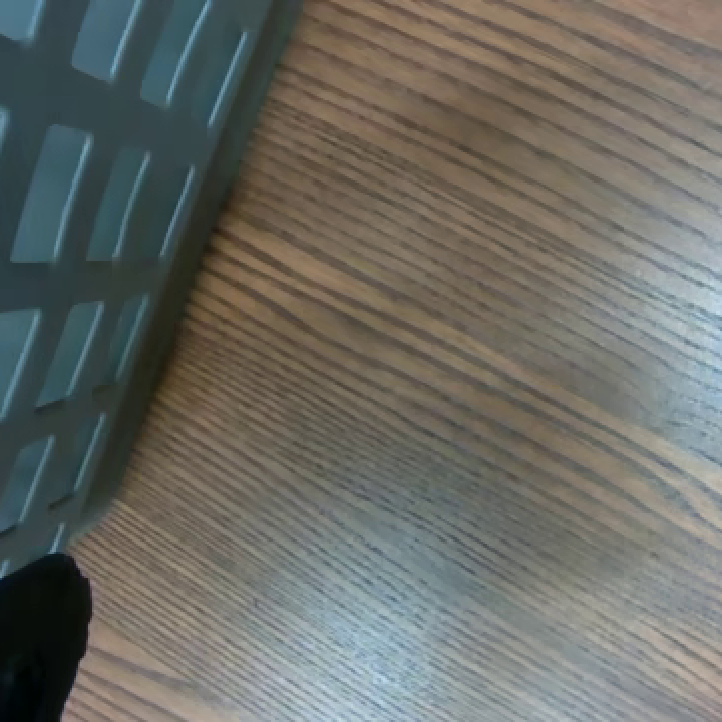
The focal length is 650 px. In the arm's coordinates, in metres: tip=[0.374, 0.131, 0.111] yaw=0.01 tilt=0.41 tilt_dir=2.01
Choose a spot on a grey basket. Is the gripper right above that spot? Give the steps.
Grey basket: at (19, 129)
Going straight down, the gripper lands at: (496, 436)
Gap right in the picture ≈ -0.084 m
Gap up in the picture ≈ 0.075 m
Picture right, in the arm's axes = (cos(yaw), sin(yaw)) = (cos(0.01), sin(0.01)) = (1.000, 0.010)
Picture up, in the arm's axes = (-sin(yaw), cos(yaw)) = (-0.010, 1.000)
Move = gap right × picture right + gap up × picture up = -0.084 × (1.000, 0.010) + 0.075 × (-0.010, 1.000) = (-0.085, 0.074) m
Target = tip + move = (0.374, 0.131) + (-0.085, 0.074) = (0.289, 0.205) m
Length of the move = √((-0.085)² + 0.074²) = 0.113 m
Lined up (within 0.02 m)? 0.113 ≥ 0.02, so no
